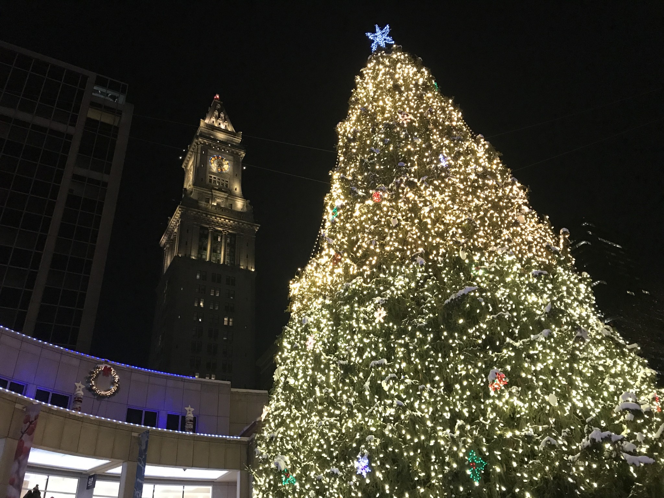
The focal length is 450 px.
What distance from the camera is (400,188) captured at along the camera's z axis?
10266mm

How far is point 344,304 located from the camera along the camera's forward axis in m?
9.62

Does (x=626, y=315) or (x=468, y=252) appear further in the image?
(x=626, y=315)

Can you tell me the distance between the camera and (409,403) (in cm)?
781

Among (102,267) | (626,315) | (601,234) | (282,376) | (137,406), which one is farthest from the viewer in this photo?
(102,267)

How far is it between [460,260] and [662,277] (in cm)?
2794

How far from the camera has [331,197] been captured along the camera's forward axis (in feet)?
38.6

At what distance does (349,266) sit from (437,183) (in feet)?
9.12

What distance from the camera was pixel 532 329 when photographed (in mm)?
7883

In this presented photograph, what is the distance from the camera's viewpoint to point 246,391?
2270 cm

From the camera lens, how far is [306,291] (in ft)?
37.9

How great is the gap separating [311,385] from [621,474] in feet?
18.4

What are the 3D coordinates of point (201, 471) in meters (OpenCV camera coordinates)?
(-5.62, 9.58, 19.27)

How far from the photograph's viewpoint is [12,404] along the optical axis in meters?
14.1

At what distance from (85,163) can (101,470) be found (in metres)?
37.7

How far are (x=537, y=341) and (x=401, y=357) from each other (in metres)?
2.34

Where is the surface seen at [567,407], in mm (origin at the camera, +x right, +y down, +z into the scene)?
(3804, 2556, 7230)

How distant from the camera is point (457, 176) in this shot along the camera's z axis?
10.4 metres

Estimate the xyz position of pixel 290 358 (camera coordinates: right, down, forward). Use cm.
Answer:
(-99, 262, 1070)

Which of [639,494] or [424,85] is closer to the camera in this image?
[639,494]

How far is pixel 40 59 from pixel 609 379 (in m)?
56.6

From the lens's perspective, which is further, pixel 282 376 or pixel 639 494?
pixel 282 376

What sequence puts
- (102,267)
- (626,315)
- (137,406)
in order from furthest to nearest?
(102,267), (626,315), (137,406)
